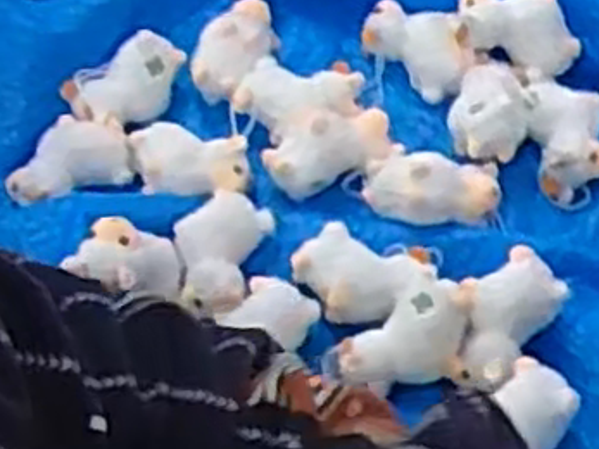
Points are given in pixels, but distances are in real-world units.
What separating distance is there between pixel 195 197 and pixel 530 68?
33.9 cm

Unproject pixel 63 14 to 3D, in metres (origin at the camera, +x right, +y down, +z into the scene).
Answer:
(-0.224, -0.199, 1.098)

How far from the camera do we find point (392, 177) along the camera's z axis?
1.044 m

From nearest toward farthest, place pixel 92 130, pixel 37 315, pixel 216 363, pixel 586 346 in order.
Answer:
1. pixel 37 315
2. pixel 216 363
3. pixel 586 346
4. pixel 92 130

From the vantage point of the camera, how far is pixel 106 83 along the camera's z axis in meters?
1.106

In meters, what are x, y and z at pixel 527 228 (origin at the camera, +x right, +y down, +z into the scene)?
(0.207, 0.004, 1.063)

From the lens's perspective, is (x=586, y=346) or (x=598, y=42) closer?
(x=586, y=346)

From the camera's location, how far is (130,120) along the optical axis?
111.4 centimetres

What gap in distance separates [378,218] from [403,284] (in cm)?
8.8

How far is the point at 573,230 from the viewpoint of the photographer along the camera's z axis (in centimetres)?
106.1

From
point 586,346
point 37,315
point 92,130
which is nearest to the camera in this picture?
point 37,315

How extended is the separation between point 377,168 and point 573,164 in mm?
180

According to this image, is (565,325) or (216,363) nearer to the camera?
(216,363)

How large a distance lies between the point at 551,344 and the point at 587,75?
1.045ft

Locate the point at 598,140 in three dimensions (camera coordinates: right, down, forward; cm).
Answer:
(27.1, -7.6, 106.3)

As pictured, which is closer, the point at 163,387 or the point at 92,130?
the point at 163,387

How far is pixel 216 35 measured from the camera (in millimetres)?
1108

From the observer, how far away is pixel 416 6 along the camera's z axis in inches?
45.31

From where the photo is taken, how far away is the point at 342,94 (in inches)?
43.87

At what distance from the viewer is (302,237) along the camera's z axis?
40.72 inches

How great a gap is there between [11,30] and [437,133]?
16.20 inches

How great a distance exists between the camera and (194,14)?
3.895 feet

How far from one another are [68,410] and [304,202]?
767mm
